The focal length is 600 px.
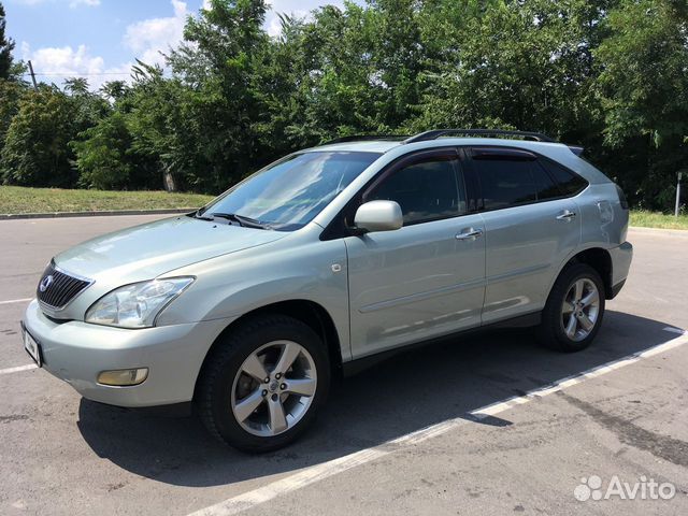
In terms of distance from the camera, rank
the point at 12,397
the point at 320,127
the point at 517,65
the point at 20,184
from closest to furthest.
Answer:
the point at 12,397, the point at 517,65, the point at 320,127, the point at 20,184

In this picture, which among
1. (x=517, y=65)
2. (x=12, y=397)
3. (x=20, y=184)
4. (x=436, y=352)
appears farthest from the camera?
(x=20, y=184)

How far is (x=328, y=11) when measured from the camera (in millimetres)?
26172

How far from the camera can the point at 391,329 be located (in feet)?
12.6

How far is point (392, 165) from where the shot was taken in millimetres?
4004

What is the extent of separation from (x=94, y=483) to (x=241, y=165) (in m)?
26.2

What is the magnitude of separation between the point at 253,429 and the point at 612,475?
1.92 meters

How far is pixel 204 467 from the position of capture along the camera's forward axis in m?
3.26

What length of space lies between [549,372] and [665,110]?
15.0 meters

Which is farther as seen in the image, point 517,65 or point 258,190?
point 517,65

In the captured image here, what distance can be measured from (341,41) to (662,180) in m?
13.5

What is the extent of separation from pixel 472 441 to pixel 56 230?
1280 centimetres

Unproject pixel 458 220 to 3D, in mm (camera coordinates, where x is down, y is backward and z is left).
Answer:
(-257, -4180, -792)

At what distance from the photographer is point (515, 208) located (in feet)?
14.9

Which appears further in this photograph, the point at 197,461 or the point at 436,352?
the point at 436,352

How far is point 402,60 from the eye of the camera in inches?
910

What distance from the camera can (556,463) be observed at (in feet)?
10.8

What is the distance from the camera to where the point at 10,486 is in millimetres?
3020

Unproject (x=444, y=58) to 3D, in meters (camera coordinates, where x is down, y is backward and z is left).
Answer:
(-7.26, -22.00, -3.66)

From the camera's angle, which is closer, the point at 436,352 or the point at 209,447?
the point at 209,447

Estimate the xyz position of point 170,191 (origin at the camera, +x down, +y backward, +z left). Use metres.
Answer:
(-3.18, -29.06, 8.35)

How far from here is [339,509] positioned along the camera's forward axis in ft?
9.35

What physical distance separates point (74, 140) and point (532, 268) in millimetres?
33074
